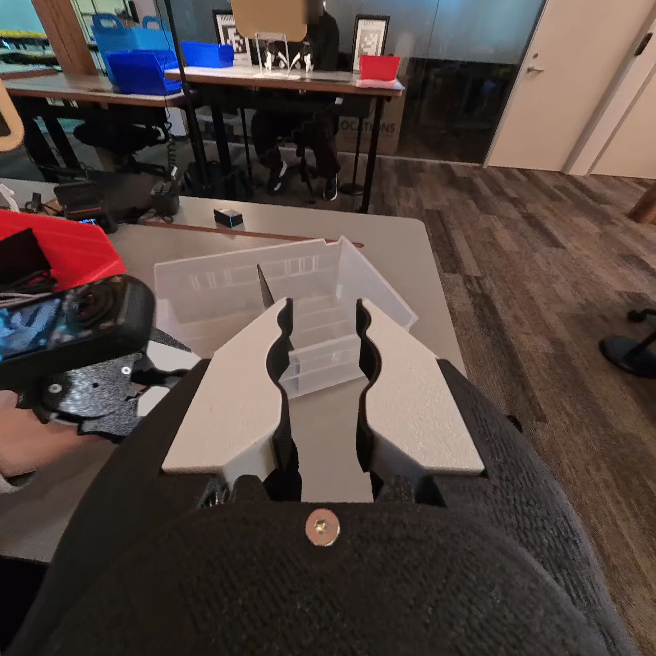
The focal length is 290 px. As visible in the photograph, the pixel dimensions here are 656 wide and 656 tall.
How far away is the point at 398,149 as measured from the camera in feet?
11.844

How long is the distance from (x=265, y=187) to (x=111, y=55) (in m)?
1.277

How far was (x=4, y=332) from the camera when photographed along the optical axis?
14.8cm

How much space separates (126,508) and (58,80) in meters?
2.954

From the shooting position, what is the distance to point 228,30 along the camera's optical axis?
79.07 inches

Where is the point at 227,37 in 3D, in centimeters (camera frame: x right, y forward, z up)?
(-71.4, 203.3, 205.9)

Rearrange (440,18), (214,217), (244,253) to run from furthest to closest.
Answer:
1. (440,18)
2. (214,217)
3. (244,253)

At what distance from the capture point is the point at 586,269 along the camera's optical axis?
6.518ft

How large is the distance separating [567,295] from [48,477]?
2.293m

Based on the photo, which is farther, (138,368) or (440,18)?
(440,18)

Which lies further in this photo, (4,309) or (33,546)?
(33,546)

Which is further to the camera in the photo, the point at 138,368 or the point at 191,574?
the point at 138,368

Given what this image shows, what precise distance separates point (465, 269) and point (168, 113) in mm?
3748

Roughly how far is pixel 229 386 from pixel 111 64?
7.562ft

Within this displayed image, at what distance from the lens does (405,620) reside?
0.041 metres

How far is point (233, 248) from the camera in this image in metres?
0.614

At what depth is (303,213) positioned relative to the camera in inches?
29.58

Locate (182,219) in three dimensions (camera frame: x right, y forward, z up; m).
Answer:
(-0.352, 0.691, 0.261)

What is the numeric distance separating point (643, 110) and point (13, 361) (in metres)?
5.069

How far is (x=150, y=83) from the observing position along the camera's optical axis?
5.136 ft

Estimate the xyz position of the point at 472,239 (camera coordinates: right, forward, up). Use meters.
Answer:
(1.093, 2.204, 0.674)

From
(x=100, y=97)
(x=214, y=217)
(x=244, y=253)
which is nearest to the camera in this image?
(x=244, y=253)

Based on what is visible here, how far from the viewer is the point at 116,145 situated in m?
2.180
